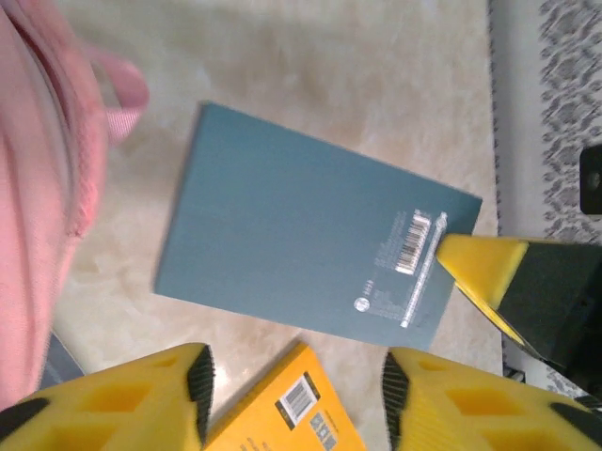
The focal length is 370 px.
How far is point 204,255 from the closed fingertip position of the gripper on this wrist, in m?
0.090

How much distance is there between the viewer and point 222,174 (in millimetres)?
166

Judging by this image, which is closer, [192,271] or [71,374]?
[192,271]

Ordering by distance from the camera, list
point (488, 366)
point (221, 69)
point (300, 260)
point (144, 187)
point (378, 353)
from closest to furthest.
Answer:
point (300, 260), point (144, 187), point (221, 69), point (378, 353), point (488, 366)

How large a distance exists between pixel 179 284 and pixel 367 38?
12.29 inches

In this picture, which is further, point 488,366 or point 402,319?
point 488,366

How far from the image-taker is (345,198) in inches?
7.09

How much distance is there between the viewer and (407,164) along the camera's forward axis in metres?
0.413

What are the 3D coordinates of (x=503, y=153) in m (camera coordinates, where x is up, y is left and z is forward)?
(0.121, -0.337, 0.591)

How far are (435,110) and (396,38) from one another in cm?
10.0

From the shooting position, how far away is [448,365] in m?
0.079

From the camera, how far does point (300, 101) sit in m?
0.317

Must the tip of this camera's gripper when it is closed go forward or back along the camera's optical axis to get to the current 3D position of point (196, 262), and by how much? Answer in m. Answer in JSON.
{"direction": "forward", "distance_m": 0.076}

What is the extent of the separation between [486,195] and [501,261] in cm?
40.2

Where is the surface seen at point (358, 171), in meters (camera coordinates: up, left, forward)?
(0.028, -0.031, 0.179)

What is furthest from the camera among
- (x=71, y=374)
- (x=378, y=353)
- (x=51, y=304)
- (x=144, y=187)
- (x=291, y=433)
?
(x=378, y=353)

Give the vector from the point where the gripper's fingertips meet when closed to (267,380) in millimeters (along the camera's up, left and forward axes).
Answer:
(-91, 23, 210)

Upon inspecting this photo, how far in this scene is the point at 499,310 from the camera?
17.3 cm

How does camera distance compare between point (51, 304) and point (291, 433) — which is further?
point (291, 433)

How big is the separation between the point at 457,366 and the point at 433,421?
0.019m

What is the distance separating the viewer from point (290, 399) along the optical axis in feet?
1.020

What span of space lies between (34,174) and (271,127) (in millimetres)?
96

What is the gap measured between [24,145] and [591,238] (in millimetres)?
661

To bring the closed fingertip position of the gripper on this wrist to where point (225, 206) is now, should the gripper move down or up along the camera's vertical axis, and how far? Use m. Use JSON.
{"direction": "up", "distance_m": 0.044}

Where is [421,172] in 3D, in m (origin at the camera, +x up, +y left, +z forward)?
(0.065, -0.148, 0.429)

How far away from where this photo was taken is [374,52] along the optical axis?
37.0cm

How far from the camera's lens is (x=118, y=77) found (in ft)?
0.737
